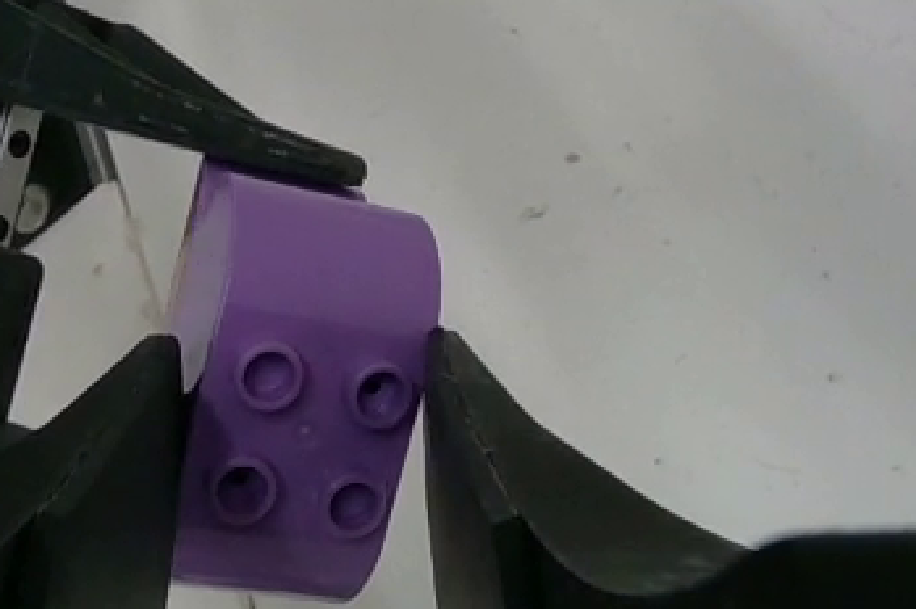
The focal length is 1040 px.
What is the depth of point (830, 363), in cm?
33.8
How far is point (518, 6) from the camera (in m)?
0.46
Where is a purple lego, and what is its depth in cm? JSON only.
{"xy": [305, 292], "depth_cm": 14.5}
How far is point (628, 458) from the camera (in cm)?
36.4
